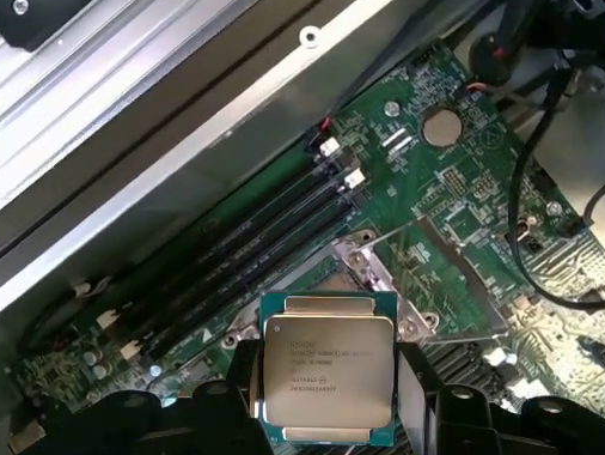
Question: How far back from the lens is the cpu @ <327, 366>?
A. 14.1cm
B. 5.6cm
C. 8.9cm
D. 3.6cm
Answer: A

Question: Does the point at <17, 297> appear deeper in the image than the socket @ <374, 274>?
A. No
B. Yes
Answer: A

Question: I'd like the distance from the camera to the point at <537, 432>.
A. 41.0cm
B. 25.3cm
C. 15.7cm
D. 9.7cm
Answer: D

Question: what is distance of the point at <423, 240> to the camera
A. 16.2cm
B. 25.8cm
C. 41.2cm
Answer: B

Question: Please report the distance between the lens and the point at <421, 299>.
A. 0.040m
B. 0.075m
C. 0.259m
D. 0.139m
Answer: C

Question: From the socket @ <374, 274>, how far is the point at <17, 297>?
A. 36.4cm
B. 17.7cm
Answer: B

